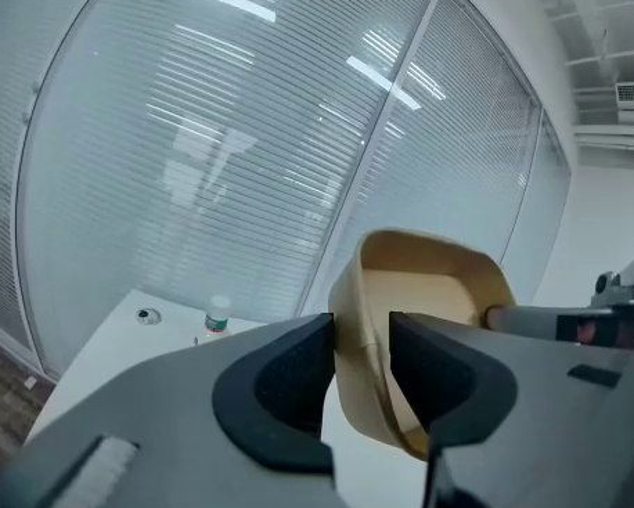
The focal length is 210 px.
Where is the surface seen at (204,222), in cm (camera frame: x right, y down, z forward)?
(-30.9, -7.7, 55.0)

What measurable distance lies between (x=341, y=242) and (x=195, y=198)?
0.44 metres

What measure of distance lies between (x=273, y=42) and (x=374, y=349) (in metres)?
0.71

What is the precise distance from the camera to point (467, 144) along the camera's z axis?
0.65m

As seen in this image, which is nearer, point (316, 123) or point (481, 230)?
point (316, 123)

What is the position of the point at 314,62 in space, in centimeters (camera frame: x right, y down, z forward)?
(-3.0, -53.7, 44.9)

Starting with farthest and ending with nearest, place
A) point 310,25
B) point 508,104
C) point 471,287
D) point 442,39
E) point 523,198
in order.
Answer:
point 523,198, point 508,104, point 442,39, point 310,25, point 471,287

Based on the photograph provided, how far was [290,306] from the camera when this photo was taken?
2.319ft

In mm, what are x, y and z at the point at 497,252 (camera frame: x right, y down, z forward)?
(989, 34, 905)

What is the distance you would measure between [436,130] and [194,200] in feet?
2.74

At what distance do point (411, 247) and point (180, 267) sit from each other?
633 mm

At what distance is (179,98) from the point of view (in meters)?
0.41

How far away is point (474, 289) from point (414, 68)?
2.580 feet

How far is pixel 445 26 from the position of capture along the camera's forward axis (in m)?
0.43

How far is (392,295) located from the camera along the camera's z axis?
0.14 m

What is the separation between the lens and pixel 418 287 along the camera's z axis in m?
0.15

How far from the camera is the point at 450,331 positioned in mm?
77

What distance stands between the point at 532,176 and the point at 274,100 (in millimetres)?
1488

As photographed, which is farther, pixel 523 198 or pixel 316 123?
pixel 523 198

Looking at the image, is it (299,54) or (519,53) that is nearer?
(299,54)

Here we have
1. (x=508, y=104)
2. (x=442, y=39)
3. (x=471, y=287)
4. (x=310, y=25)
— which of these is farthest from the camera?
(x=508, y=104)

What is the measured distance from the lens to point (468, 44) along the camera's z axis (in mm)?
476

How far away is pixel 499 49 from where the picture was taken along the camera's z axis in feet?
1.61
